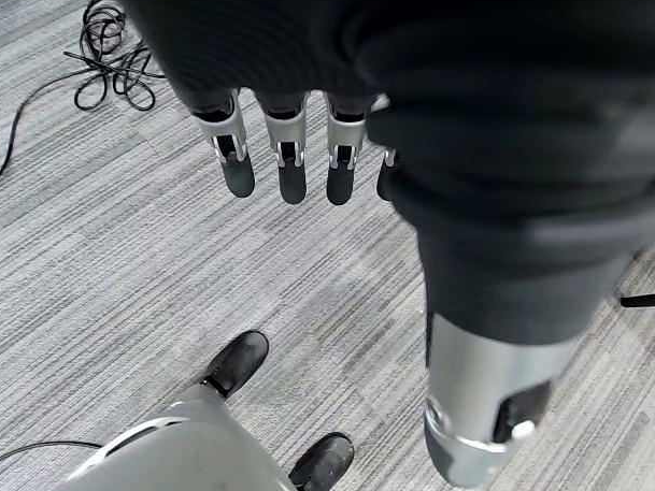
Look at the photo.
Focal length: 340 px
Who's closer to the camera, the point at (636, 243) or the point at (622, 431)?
That's the point at (636, 243).
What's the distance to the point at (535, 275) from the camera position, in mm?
It's roughly 69 mm from the lens.
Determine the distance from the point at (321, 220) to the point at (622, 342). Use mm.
Roughly 741 mm.
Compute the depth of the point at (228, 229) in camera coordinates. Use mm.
Roughly 648 mm.
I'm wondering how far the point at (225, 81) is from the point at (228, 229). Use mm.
Straight line: 582 mm.
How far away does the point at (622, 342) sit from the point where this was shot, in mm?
The depth is 751 mm.
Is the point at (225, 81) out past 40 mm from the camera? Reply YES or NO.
YES
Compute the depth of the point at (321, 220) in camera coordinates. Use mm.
About 681 mm from the camera.
